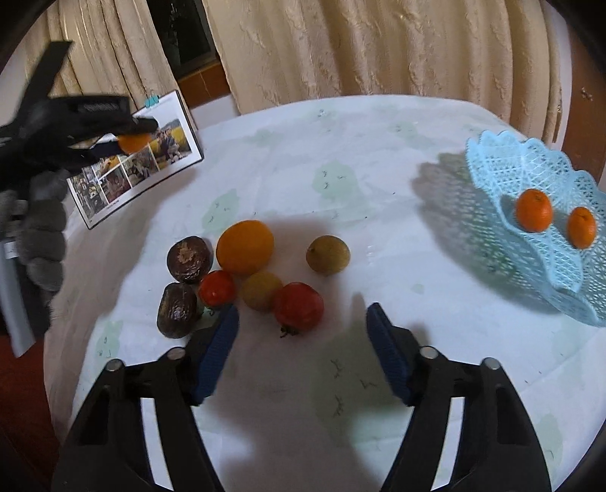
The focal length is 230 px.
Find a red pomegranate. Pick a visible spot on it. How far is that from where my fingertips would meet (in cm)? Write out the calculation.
Where the fingertips would meet: at (302, 312), depth ≈ 12.9 cm
Red pomegranate: at (298, 305), depth ≈ 12.3 cm
Forward = object depth - fingertip depth = 12.3 - 12.9 = -0.6 cm
Right of the fingertips ≈ -0.2 cm
Down from the fingertips ≈ -0.6 cm
Distance = √(forward² + right² + down²) = √((-0.6)² + (-0.2)² + (-0.6)²) = 0.9 cm
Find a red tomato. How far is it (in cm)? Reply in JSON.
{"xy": [217, 288], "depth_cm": 14.5}
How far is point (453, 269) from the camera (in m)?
0.134
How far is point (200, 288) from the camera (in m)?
0.147
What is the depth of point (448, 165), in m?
0.209
